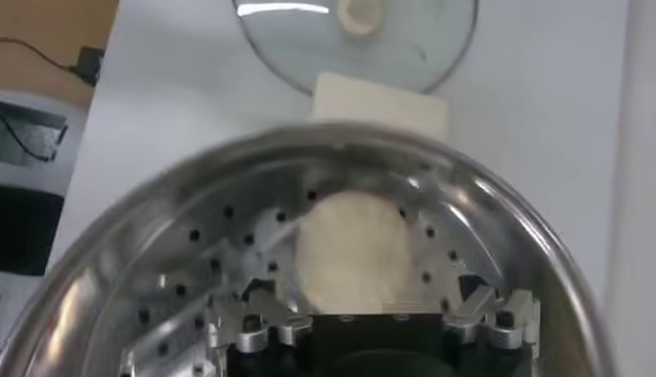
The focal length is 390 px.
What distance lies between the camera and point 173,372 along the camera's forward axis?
232 mm

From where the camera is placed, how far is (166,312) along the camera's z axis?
0.234 meters

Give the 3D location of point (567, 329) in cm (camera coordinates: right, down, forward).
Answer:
(12.9, 7.6, 19.9)

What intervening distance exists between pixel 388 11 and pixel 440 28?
62 mm

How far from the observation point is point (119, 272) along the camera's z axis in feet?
0.684

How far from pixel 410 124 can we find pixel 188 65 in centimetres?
27.8

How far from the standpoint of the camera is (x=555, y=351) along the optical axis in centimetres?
22.1

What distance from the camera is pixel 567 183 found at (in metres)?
0.416

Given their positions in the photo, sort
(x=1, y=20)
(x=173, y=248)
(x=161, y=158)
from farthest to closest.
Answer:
(x=1, y=20)
(x=161, y=158)
(x=173, y=248)

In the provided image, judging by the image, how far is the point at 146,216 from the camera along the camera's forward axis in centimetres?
20.3

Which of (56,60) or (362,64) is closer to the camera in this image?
(362,64)

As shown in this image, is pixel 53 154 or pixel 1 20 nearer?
pixel 53 154

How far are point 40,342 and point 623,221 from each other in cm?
52.1

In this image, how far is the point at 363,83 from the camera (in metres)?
0.217

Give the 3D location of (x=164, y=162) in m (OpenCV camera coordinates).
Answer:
(-0.160, -0.025, 0.386)

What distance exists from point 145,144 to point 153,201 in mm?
214

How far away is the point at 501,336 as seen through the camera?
14.0cm

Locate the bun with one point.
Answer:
(353, 250)
